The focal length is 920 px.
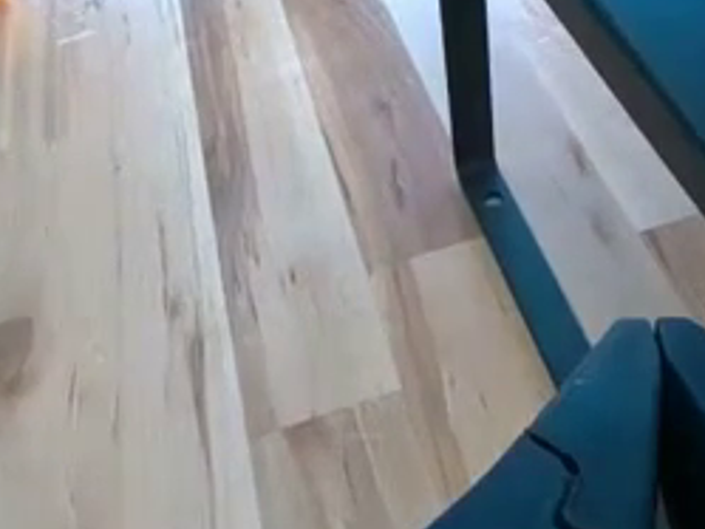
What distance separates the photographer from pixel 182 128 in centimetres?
37.8

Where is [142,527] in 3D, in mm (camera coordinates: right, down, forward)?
(-50, 66, 256)

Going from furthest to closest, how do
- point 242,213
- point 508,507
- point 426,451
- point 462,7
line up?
point 242,213 → point 462,7 → point 426,451 → point 508,507

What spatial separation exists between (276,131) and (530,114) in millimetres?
97

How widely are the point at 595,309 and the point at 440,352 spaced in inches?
1.90

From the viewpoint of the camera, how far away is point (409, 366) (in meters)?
0.274

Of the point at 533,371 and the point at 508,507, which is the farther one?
the point at 533,371

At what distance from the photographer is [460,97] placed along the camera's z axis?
0.304 meters

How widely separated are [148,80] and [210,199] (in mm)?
87

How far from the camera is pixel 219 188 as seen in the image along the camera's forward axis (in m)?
0.347

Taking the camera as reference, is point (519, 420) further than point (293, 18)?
No

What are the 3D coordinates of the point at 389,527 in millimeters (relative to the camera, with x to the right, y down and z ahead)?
(10, 66, 240)

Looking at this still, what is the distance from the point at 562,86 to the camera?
0.354m

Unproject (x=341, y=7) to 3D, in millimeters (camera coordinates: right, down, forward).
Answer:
(-4, -117, 425)

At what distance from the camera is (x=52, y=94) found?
0.408m

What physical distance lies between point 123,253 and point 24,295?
0.031 meters

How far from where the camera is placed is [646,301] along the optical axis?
0.271 meters

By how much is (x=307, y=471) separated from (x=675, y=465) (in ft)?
0.589

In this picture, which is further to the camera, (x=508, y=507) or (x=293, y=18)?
(x=293, y=18)

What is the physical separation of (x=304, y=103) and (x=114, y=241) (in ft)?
0.295

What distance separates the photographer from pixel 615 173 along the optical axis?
12.36 inches

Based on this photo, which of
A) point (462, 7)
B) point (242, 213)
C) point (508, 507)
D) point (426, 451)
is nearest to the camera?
point (508, 507)

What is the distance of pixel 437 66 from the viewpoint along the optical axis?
37.8 centimetres
